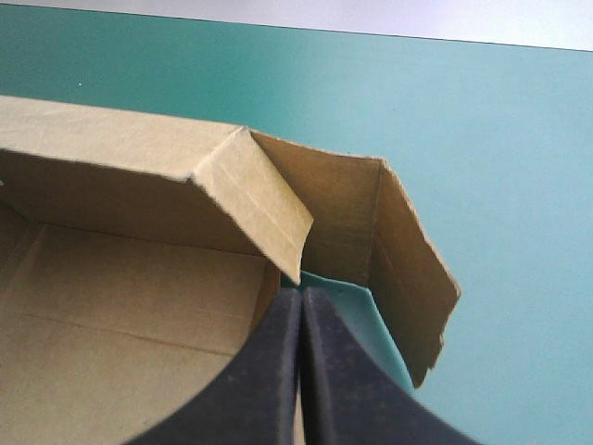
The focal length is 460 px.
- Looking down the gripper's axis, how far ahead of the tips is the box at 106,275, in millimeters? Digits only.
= 300
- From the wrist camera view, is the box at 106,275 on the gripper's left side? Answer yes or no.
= Yes.
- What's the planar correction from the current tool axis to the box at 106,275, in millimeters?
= left by 191, then down by 159
